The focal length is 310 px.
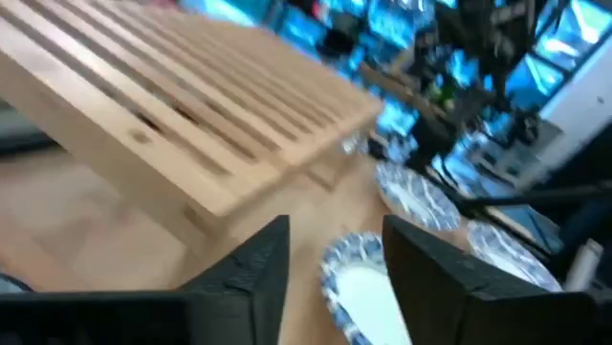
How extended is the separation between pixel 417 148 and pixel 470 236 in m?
0.233

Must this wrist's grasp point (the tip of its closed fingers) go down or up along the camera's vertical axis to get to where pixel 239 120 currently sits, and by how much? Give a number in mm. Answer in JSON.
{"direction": "up", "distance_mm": 56}

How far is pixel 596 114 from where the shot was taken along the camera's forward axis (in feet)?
9.145

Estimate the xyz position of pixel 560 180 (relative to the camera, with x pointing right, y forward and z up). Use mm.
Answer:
(2389, 2899, -52)

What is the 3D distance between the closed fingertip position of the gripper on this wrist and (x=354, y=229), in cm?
39.9

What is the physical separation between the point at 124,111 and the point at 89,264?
0.180 m

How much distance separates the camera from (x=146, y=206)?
148 mm

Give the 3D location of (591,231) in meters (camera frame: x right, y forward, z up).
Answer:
(0.610, 0.661, -0.121)

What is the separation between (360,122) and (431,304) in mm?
285

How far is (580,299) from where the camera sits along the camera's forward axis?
0.122ft

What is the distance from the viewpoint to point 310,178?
0.568 metres

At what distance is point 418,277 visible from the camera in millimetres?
79

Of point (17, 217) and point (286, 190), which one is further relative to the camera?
point (286, 190)

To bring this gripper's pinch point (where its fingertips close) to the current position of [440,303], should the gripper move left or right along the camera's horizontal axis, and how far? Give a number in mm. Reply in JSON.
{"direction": "right", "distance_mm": 19}

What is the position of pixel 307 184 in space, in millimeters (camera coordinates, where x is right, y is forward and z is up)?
(-2, 546, -16)

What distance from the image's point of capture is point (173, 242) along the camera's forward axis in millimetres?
323

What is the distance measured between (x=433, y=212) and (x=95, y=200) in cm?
60.6

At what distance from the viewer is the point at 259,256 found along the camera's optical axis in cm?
7.4

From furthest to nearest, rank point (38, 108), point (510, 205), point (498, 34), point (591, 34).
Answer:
point (591, 34) > point (510, 205) > point (498, 34) > point (38, 108)

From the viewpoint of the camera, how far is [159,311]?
0.035 m

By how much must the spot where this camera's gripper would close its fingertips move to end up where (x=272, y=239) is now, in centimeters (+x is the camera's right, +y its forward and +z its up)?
(-2.0, -2.5, 0.2)

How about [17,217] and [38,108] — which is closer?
[38,108]

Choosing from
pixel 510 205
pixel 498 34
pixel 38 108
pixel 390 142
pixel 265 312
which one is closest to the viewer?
pixel 265 312

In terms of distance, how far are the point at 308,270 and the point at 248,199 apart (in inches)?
9.88

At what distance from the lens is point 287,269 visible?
96 millimetres

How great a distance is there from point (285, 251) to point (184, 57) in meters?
0.218
